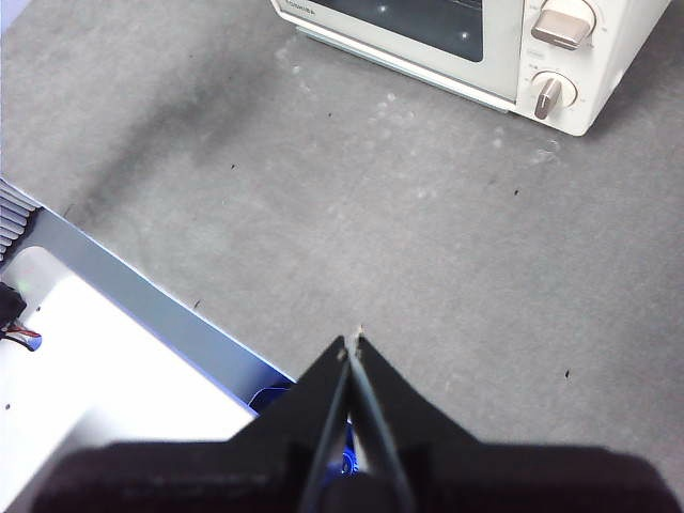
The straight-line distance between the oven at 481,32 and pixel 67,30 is 0.62 metres.
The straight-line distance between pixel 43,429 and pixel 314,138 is 0.41 metres.
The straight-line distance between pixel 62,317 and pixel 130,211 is 0.14 metres.
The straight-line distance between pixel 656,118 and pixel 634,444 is 0.29 metres.
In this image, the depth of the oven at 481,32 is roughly 0.39 metres.
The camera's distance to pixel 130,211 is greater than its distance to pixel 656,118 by 0.12 metres.
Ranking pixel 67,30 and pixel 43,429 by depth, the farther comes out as pixel 67,30.
